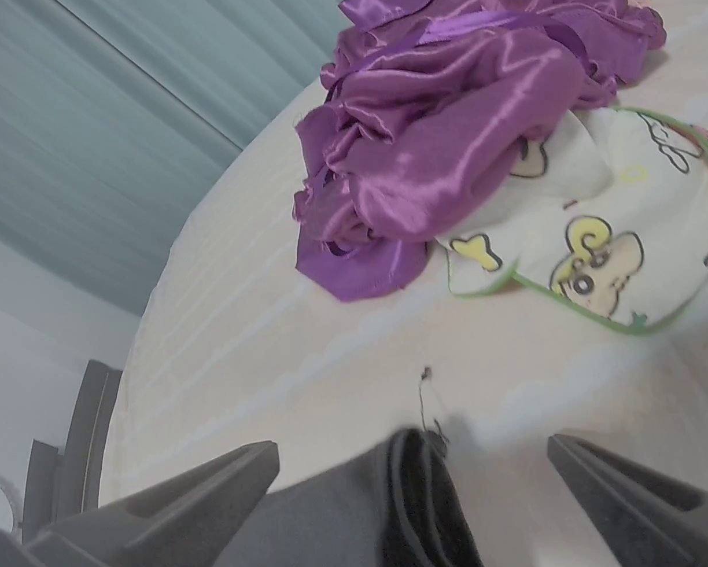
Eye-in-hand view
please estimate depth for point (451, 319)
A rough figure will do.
Point (451, 319) sits about 138 millimetres away.
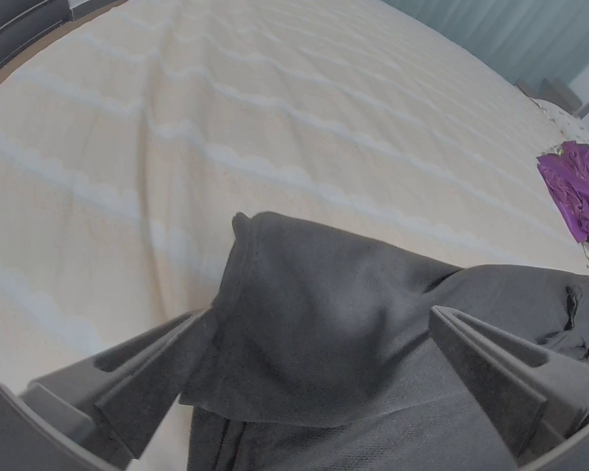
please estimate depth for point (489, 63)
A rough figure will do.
Point (489, 63) sits about 947 millimetres away.
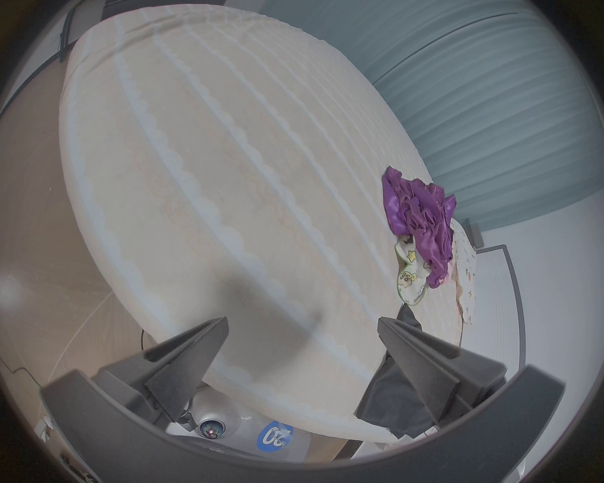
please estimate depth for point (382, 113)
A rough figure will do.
Point (382, 113) sits about 585 millimetres away.
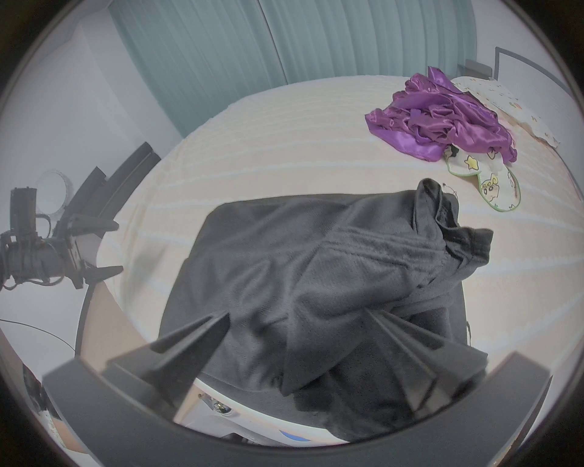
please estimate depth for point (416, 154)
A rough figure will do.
Point (416, 154) sits about 184 millimetres away.
